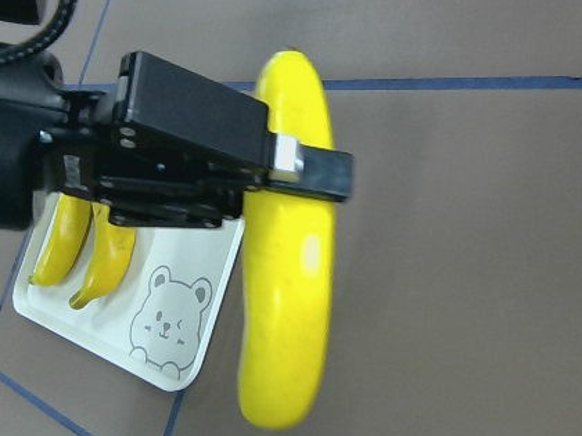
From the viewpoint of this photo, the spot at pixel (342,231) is 0.536 m away.
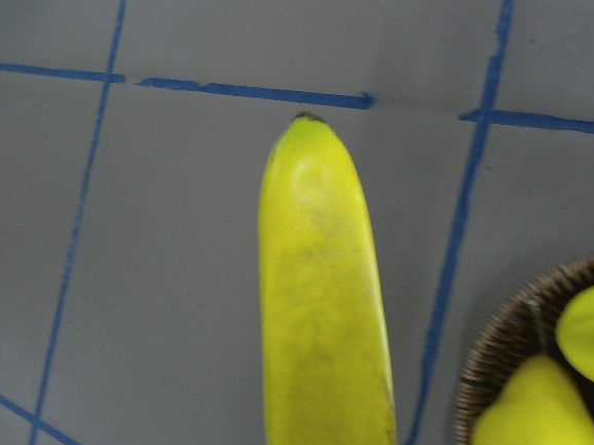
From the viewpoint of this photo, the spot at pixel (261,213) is 0.143 m away.
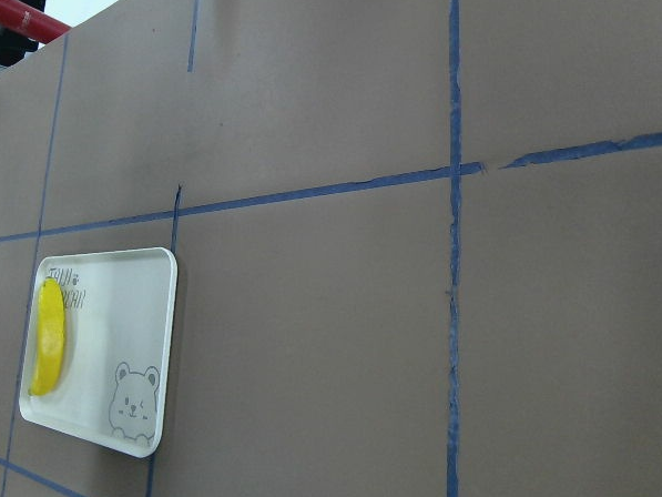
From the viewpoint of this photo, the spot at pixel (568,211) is 0.395 m away.
